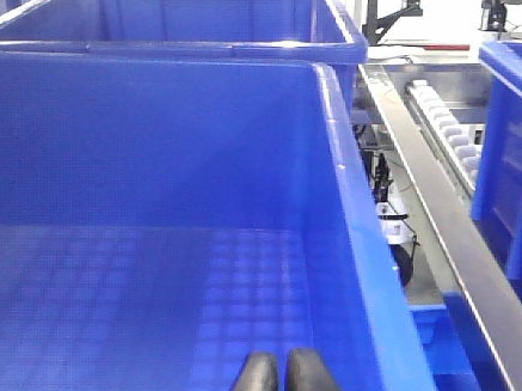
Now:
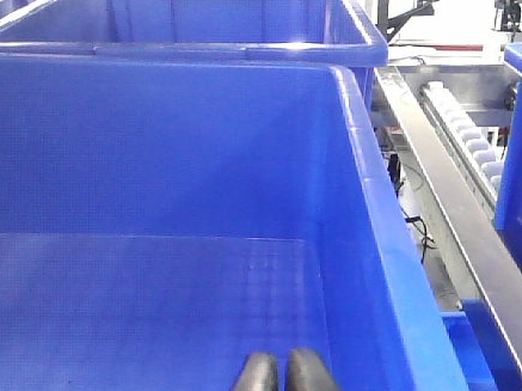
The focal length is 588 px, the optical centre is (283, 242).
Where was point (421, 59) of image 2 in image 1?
[408, 58]
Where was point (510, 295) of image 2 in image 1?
[482, 280]
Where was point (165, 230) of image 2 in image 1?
[156, 221]
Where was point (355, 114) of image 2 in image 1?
[334, 107]
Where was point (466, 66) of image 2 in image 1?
[450, 65]
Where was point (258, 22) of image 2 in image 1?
[245, 21]
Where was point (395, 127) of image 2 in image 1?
[381, 124]
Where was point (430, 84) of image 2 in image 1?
[415, 82]
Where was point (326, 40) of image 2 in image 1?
[312, 39]
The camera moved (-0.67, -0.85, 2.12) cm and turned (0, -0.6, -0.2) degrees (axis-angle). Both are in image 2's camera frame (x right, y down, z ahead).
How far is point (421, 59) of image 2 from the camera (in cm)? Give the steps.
Same point in image 1: (408, 58)
Lens distortion: small
Corrected for the turn = (408, 58) rotated by (0, 0.6, 0.2) degrees = (415, 58)
Shift in x = 415 − 421 = -6 px, too small to triangulate
Depth by eye ≈ 100.2 cm
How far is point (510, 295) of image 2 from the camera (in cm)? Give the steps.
Same point in image 1: (482, 280)
Lens distortion: small
Corrected for the turn = (482, 280) rotated by (0, 0.6, 0.2) degrees = (489, 281)
Shift in x = 489 − 510 = -21 px
Pixels from centre = 489 − 283 = 206 px
Depth = (focal length × move right − pixels from centre × move ahead) / shift = (588 × (-0.67) − 206 × 2.12) / (-21) = (-393.96 − 436.72) / (-21) = -830.68 / (-21) = 39.6 cm
